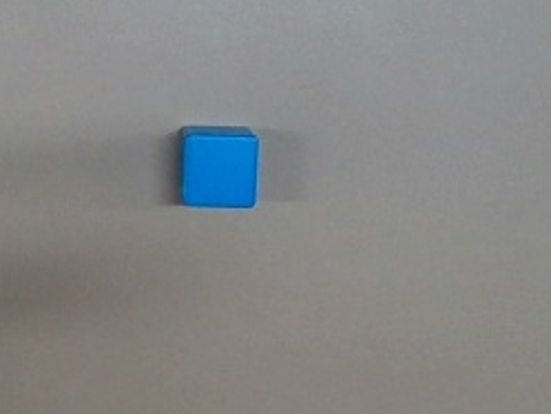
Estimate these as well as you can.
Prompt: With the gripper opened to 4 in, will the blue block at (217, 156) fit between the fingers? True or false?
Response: True.

